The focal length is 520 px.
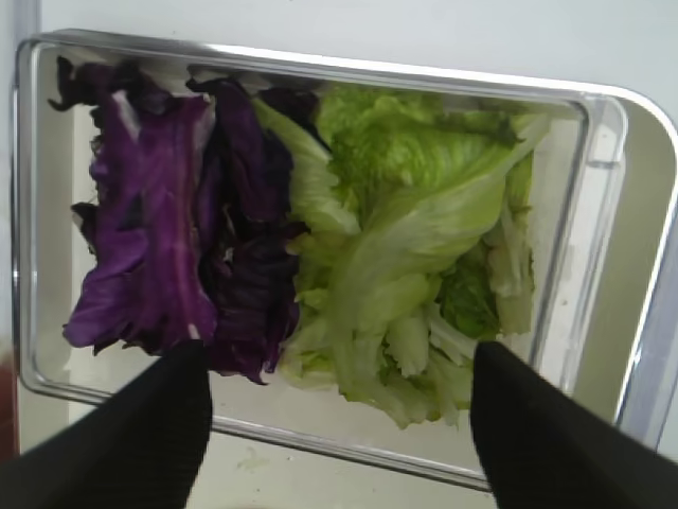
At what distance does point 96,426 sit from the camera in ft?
0.27

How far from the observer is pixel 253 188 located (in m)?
0.18

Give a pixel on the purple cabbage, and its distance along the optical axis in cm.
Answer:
(171, 227), 19.5 cm

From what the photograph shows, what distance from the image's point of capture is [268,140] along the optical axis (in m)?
0.18

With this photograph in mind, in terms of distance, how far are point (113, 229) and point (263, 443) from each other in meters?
0.12

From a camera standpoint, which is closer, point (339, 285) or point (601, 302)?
point (339, 285)

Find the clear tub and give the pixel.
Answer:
(599, 227)

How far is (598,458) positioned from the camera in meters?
0.07

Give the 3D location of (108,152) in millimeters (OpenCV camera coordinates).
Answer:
(-90, -33, 201)

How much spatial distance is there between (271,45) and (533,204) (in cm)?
12.5

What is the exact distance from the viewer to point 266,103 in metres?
0.20

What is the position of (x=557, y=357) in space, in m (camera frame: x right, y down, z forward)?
(0.091, 0.050, 0.219)

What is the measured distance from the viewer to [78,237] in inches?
9.65

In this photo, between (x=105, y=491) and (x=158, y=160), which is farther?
(x=158, y=160)

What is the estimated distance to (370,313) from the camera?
0.597 feet

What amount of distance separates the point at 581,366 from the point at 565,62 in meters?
0.12

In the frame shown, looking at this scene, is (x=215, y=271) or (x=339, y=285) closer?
(x=339, y=285)

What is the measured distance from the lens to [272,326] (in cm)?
20.6

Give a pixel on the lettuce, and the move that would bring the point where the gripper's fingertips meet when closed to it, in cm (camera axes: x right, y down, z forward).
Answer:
[408,249], offset (2.2, -2.9, 5.2)
